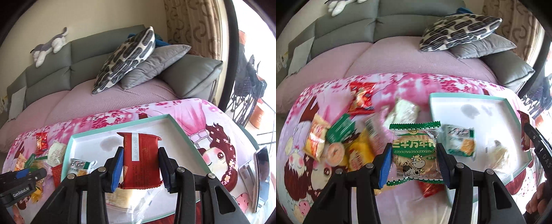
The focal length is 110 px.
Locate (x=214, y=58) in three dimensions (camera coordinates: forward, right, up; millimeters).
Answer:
(479, 489, 417)

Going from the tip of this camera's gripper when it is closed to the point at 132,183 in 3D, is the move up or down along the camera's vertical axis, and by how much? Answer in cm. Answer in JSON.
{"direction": "down", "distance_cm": 2.7}

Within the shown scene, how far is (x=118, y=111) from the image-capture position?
36.8 centimetres

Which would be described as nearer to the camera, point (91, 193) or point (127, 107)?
point (91, 193)

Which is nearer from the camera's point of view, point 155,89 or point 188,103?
point 188,103

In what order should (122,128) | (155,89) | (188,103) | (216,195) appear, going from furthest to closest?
(155,89), (188,103), (122,128), (216,195)

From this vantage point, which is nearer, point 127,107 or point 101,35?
point 127,107

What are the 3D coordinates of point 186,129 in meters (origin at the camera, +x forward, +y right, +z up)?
(0.277, 0.129, -0.023)

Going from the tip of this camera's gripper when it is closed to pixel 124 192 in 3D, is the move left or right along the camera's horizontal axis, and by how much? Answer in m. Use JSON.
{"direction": "left", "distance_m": 0.023}

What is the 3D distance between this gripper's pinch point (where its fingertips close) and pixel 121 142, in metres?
0.14

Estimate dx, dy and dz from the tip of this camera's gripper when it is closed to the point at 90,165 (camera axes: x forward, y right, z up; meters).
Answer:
(0.053, -0.100, -0.051)

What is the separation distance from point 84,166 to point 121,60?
419mm

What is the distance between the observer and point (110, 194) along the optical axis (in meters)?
0.13

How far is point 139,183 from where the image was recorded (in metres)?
0.10

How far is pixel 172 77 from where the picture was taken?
0.47 meters

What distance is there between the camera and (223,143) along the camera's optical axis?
0.714 feet

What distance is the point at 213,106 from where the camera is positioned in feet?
1.18

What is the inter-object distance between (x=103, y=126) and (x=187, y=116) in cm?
26.9

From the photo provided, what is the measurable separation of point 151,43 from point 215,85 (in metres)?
0.38

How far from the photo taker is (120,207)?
11.7 cm

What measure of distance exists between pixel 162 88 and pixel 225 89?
660 millimetres

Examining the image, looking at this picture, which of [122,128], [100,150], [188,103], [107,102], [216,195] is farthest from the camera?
[107,102]

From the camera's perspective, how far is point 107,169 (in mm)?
79

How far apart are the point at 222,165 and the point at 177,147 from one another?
0.13 metres

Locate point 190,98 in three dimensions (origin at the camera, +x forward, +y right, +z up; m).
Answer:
(0.412, 0.219, 0.099)

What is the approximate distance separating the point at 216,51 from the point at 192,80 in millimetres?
399

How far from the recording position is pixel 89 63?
29.83 inches
